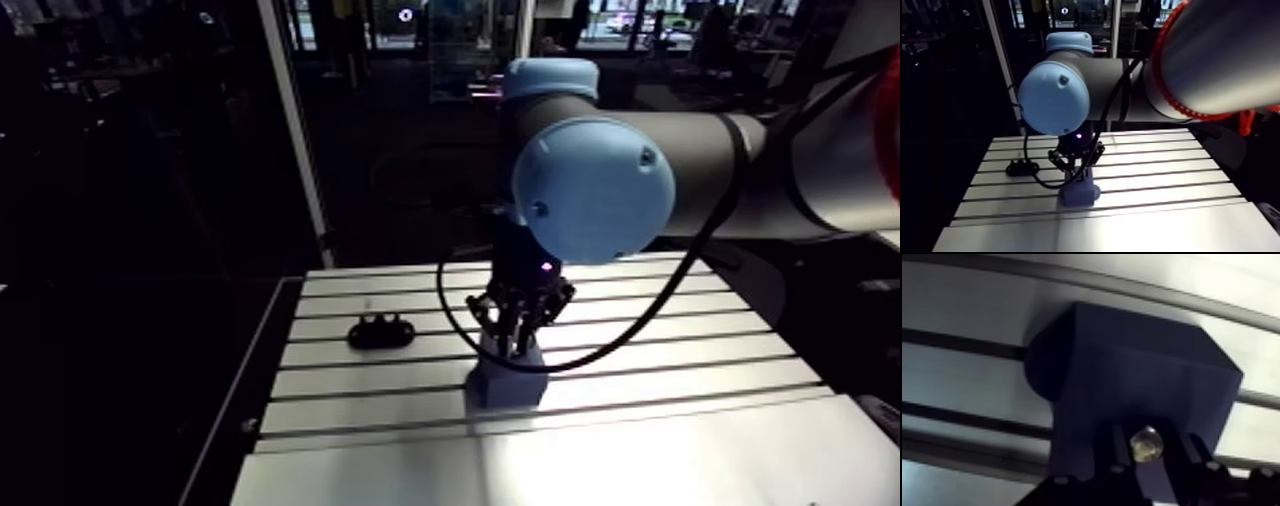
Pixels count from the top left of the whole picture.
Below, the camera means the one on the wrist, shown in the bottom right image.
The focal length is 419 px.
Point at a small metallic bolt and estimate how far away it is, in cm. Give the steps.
Position in the image: (1146, 445)
Edges: (1143, 428), (1151, 461)
Size in pixels = √((1151 - 1143)² + (461 - 428)²) = 34 px
Actual size ≈ 1.5 cm
Depth = focal length · actual size / size in pixels = 419 · 1.5 / 34 = 18.5 cm
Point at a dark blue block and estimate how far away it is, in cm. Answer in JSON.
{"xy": [1137, 381], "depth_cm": 17.1}
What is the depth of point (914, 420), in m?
0.260
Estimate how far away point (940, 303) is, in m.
0.225
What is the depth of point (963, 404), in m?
0.252
